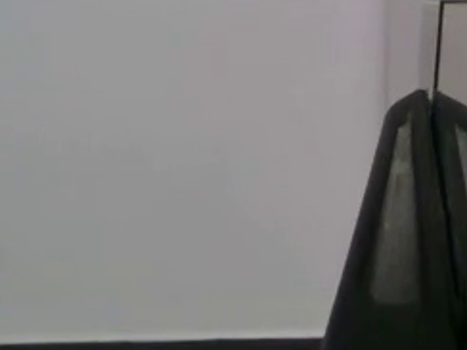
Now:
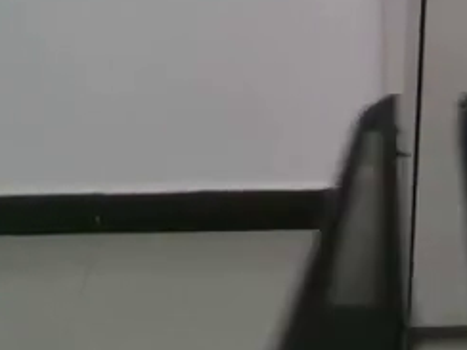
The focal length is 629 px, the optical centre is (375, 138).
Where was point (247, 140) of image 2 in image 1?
[260, 300]
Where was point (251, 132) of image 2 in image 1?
[264, 295]
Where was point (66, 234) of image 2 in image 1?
out of view
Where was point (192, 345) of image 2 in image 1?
out of view
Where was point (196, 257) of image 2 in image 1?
out of view
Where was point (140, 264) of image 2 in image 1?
out of view
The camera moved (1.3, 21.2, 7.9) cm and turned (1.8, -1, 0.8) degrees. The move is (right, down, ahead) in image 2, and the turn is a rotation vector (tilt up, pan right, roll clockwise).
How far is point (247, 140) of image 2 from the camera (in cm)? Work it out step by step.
Match in image 1: (260, 300)
Lens distortion: small
Without the rotation = (260, 300) rotated by (-1.8, 1, -0.8) degrees = (273, 322)
Parallax in y = 322 - 140 = 182 px
Pixels from centre = 322 - 138 = 184 px
Depth = (focal length * move down - pixels from centre * move ahead) / parallax = (629 * 21.2 - 184 * 7.9) / 182 = (13334.8 - 1453.6) / 182 = 11881.2 / 182 = 65.3 cm
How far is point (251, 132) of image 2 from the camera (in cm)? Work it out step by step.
Match in image 1: (264, 295)
Lens distortion: small
Without the rotation = (264, 295) rotated by (-1.8, 1, -0.8) degrees = (277, 317)
Parallax in y = 317 - 132 = 185 px
Pixels from centre = 317 - 138 = 179 px
Depth = (focal length * move down - pixels from centre * move ahead) / parallax = (629 * 21.2 - 179 * 7.9) / 185 = (13334.8 - 1414.1) / 185 = 11920.7 / 185 = 64.4 cm
